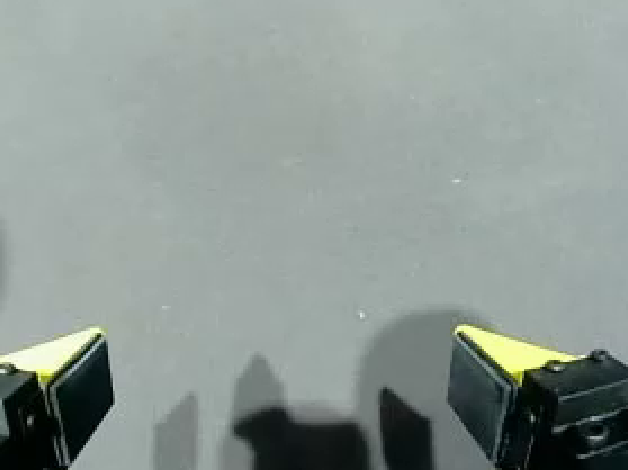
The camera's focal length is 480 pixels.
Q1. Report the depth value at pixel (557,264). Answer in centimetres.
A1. Its depth is about 23 cm.

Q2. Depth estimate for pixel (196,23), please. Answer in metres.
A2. 0.31 m, roughly.

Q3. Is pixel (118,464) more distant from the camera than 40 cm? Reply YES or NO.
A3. NO.

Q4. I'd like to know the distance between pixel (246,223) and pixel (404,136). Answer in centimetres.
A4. About 10 cm.

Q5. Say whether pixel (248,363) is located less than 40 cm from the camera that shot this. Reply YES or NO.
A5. YES.

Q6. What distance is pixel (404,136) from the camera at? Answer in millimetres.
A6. Close to 262 mm.

